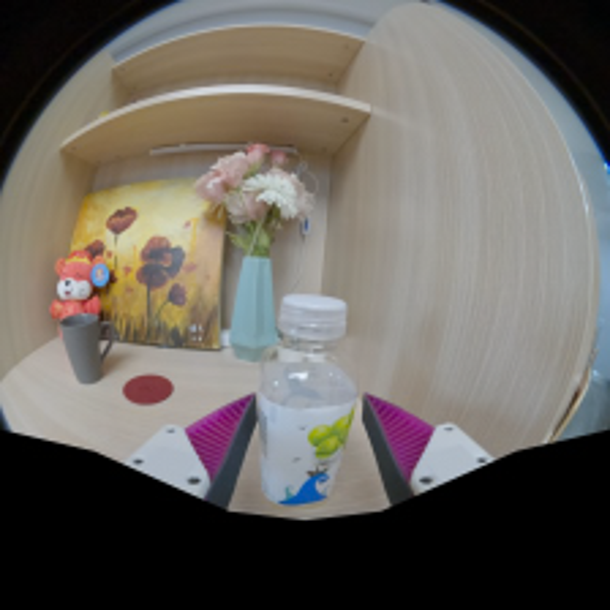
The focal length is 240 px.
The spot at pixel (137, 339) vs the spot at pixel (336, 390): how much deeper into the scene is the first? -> approximately 30.7 centimeters
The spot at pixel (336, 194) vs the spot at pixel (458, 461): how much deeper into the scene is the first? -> approximately 45.4 centimeters
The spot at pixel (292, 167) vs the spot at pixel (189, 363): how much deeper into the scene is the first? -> approximately 12.4 centimeters
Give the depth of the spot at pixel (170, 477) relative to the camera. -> approximately 5.7 centimeters
